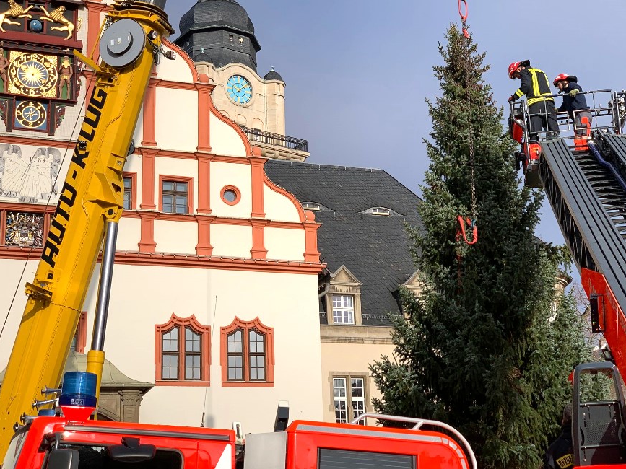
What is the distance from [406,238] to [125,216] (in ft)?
42.1

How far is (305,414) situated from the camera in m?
22.9

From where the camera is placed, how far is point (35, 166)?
72.1 feet

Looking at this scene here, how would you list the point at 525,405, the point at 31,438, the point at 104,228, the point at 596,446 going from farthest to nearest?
1. the point at 525,405
2. the point at 104,228
3. the point at 596,446
4. the point at 31,438

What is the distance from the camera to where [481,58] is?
2096 centimetres

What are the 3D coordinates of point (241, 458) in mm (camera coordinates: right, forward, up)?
(-579, 7129, -1818)

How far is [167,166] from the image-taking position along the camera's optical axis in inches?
927

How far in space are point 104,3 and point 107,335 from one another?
8.91 metres

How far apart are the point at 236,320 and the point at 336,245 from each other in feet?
28.5

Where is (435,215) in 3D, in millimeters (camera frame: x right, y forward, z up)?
(2707, 19424, 424)

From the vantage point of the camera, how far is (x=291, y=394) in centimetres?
2287

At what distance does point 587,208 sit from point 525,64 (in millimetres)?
6605

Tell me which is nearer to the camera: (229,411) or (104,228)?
(104,228)

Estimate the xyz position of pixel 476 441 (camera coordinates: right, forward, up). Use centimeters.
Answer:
(325, 1740, -413)

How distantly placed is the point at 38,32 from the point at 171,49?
3624 millimetres

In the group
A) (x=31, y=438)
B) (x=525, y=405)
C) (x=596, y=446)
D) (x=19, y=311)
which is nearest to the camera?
(x=31, y=438)

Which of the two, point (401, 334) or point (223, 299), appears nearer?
point (401, 334)

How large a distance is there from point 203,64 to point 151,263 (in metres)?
45.0

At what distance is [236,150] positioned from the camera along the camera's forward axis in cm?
2439

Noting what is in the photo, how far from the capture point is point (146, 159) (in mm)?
23316

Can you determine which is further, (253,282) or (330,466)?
(253,282)

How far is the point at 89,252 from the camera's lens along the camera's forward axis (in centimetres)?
1433

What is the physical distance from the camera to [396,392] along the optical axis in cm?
1832
